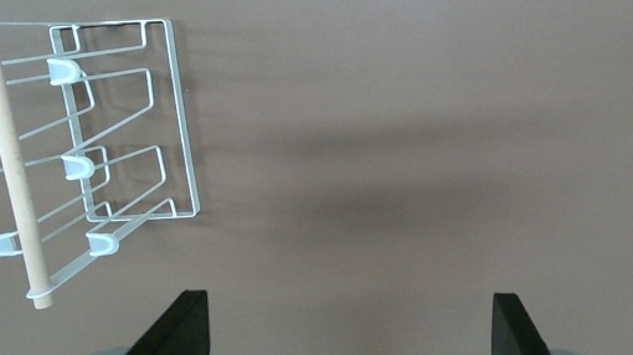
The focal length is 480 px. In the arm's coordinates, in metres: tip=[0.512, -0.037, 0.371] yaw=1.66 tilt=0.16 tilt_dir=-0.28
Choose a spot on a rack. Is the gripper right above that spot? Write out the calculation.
Rack: at (13, 169)
Spot straight below the gripper: (393, 93)
Gap right in the image ≈ -0.300 m
Gap up in the image ≈ -0.024 m
Image right, in the arm's axes = (cos(yaw), sin(yaw)) = (cos(1.66), sin(1.66)) = (-0.089, 0.996)
Image up, in the arm's axes = (-sin(yaw), cos(yaw)) = (-0.996, -0.089)
Move = gap right × image right + gap up × image up = -0.300 × (-0.089, 0.996) + (-0.024) × (-0.996, -0.089) = (0.051, -0.297) m
Goal = tip + move = (0.512, -0.037) + (0.051, -0.297) = (0.563, -0.334) m
Distance to move = √(0.051² + (-0.297)²) = 0.301 m
Lined up (within 0.02 m)? 0.301 ≥ 0.02, so no
